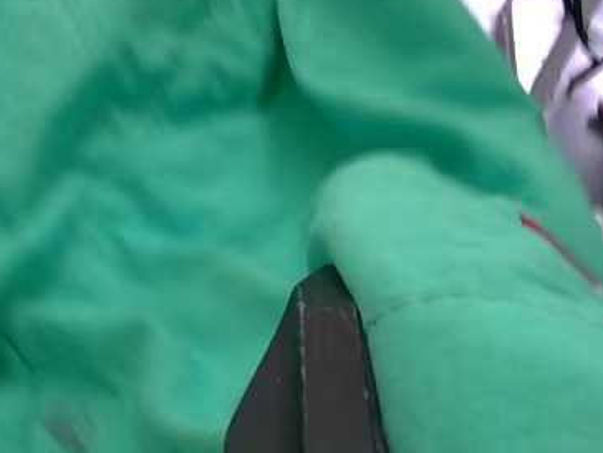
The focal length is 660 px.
the surface at [264, 380] distance to camera - 6.8 cm
the surface at [168, 239] camera distance - 19.7 cm
camera range to the surface at [12, 138] - 19.6 cm
the surface at [356, 369] ↔ the surface at [12, 138] distance - 16.6 cm
estimated depth of the surface at [178, 218] - 20.2 cm
closer: the surface at [356, 369] or the surface at [188, 125] - The surface at [356, 369]
the surface at [350, 422] depth value - 6.1 cm
